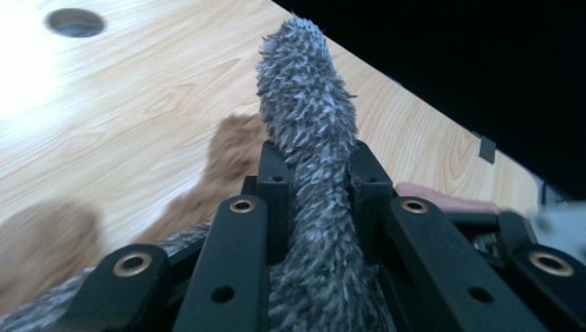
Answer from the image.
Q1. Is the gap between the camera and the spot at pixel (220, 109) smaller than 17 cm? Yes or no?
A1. no

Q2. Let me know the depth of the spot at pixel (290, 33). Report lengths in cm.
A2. I'd say 11.3 cm.

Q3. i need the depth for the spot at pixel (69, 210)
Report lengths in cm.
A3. Around 20.1 cm.

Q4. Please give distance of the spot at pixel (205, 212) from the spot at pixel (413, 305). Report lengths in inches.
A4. Looks like 7.6 in.

